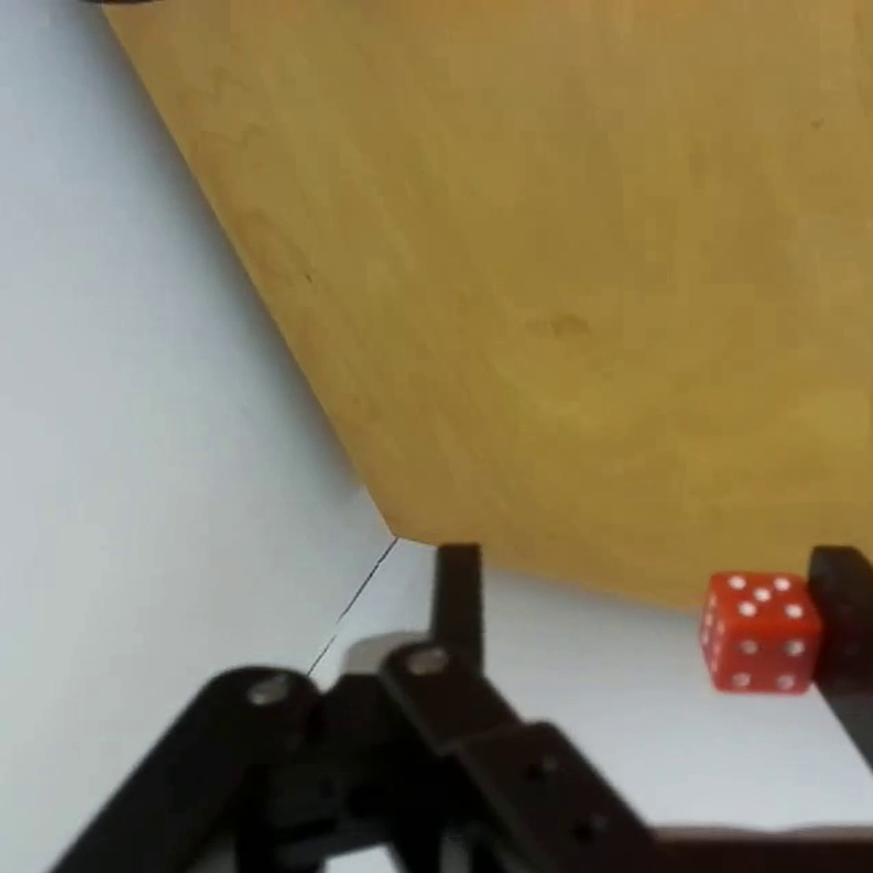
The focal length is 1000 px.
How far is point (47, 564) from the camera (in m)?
0.488
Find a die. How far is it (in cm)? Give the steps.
Position in the image: (761, 633)
Endpoints: (759, 693), (763, 573)
Apparent size = sqrt((763 - 759)^2 + (693 - 573)^2) = 120 px
Actual size: about 1.9 cm
Distance from the camera = focal length * actual size / apparent size = 1000 * 1.9 / 120 = 15.8 cm
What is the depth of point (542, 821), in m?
0.088
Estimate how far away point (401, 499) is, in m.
0.593
